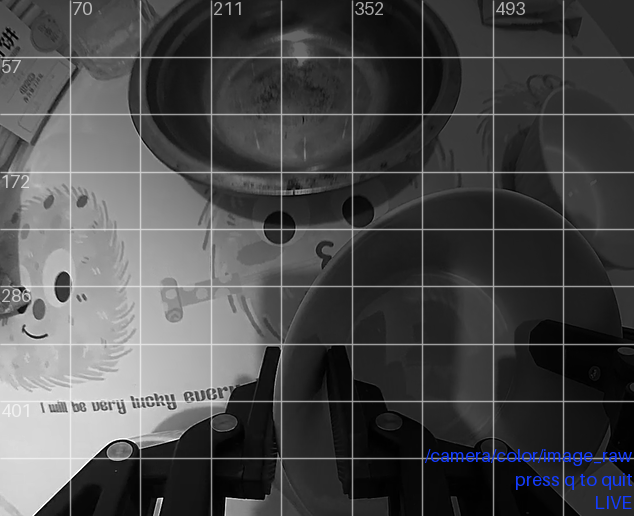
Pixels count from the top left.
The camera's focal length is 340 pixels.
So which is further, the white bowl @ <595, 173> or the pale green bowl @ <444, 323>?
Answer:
white bowl
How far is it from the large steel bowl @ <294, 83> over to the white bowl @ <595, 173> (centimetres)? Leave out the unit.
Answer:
22.8
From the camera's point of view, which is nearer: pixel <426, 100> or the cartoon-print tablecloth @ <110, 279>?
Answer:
pixel <426, 100>
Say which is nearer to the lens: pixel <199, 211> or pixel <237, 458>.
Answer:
pixel <237, 458>
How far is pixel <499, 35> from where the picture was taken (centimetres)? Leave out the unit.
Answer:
22.4
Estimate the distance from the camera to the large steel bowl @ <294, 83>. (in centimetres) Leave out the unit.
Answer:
21.0
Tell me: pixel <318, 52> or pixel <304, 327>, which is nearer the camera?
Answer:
pixel <304, 327>
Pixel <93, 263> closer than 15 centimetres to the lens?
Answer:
no
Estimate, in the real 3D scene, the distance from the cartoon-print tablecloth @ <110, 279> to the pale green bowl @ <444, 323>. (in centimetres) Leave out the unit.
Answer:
19.6
